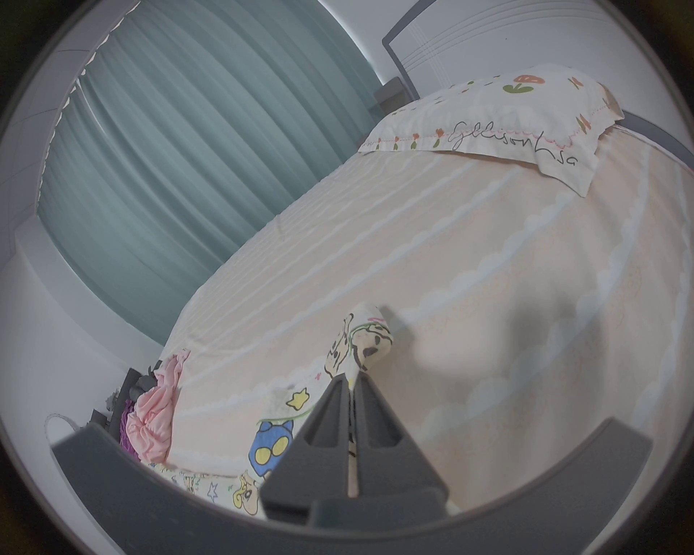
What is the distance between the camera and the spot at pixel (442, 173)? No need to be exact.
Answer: 25 cm.
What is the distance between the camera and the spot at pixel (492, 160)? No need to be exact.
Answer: 20 cm.
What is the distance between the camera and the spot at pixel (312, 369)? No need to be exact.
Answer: 16 cm.
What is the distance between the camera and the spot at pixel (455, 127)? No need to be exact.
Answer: 23 cm.
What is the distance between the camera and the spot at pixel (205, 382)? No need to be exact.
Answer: 26 cm.
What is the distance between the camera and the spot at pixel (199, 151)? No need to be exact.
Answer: 84 cm.
